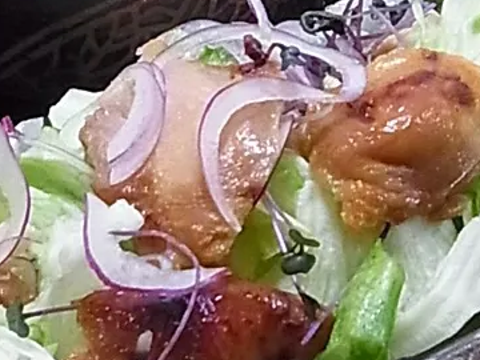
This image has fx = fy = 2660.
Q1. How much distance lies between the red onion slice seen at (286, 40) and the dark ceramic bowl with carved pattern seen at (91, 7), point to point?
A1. 4.8 cm.

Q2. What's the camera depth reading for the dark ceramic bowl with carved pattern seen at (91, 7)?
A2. 64.4 cm.

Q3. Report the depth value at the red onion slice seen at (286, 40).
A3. 63.7 cm.

